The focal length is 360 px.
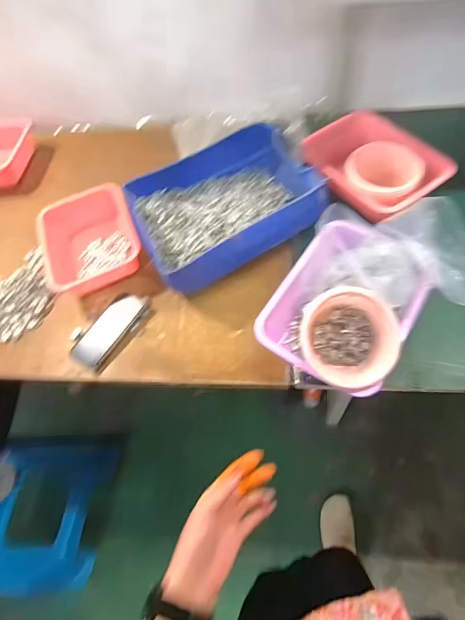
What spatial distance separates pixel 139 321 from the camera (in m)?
0.769

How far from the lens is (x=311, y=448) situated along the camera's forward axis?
1401 millimetres

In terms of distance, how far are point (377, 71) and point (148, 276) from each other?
1.182 m

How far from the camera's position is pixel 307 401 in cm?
141.2

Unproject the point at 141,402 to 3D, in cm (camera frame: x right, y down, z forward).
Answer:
(-34.1, 34.5, 147.3)

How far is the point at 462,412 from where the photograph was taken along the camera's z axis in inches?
48.39

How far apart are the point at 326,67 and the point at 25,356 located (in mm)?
956

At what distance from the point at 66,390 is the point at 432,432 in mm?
1328

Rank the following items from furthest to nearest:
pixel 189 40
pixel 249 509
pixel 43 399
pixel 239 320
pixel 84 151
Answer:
pixel 43 399 > pixel 84 151 > pixel 189 40 > pixel 239 320 > pixel 249 509

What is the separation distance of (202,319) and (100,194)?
44.8cm

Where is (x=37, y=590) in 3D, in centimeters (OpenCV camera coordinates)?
(-53.7, 77.3, 115.5)

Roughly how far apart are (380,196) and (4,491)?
3.499ft

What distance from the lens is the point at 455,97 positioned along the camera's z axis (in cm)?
112.9

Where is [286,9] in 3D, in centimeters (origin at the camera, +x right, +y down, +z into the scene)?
(12.6, -69.6, 74.6)

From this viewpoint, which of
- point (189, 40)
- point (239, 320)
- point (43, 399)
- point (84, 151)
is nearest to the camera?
point (239, 320)

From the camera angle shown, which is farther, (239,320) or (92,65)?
(92,65)

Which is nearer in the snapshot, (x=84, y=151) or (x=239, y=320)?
(x=239, y=320)

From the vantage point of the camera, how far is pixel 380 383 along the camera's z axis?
538 millimetres

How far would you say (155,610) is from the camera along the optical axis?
0.379 metres

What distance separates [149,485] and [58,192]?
1.079 m

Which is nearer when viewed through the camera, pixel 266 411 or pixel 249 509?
pixel 249 509

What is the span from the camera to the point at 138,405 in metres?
1.469

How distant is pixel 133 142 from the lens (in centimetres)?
110.2
